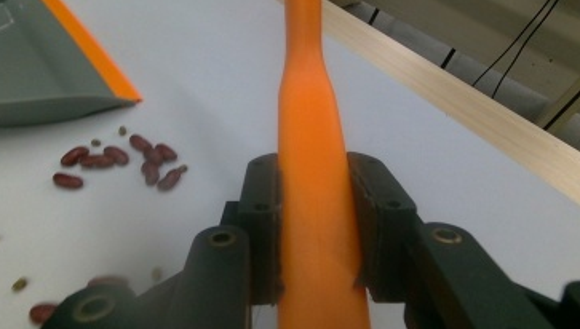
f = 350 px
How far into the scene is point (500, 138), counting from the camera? Estimated at 0.31m.
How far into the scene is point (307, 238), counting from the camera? Estimated at 0.08m.
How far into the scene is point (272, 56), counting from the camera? Estimated at 0.30m.
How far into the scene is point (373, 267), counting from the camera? Estimated at 0.08m.
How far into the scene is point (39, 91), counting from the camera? Estimated at 0.22m.
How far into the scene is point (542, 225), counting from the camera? Estimated at 0.22m.
